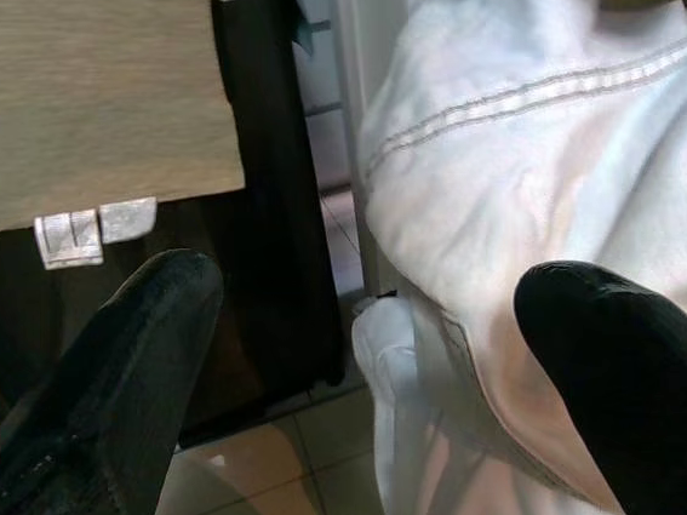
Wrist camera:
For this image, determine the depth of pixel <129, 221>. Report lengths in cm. 59.3 cm
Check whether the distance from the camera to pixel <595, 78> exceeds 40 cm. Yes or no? No
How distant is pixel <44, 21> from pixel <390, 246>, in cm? 50.6 cm
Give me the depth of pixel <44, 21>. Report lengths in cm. 47.8 cm
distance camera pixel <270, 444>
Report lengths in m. 0.840 m
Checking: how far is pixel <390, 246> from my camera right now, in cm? 16.1 cm
